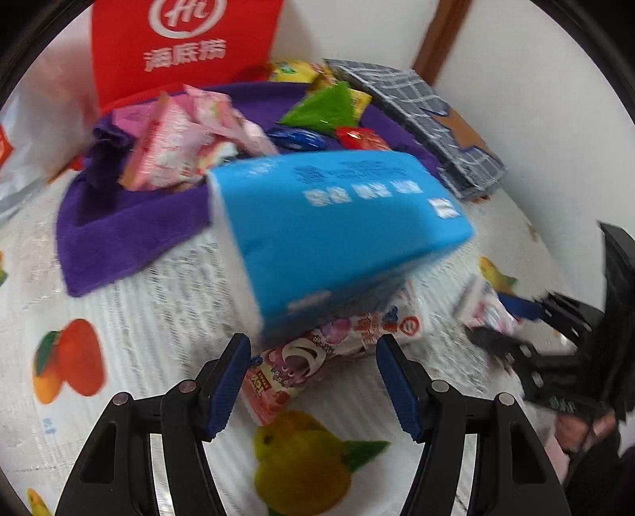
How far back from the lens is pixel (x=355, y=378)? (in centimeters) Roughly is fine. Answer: 13 centimeters
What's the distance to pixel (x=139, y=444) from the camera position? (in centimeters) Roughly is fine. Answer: 5 centimeters
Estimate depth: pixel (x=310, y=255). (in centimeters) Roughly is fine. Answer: 10 centimeters
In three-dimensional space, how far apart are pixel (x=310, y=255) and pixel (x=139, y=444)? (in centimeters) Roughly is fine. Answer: 10 centimeters
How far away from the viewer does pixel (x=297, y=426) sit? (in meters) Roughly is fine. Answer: 0.11 meters
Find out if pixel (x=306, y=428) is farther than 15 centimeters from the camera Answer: no
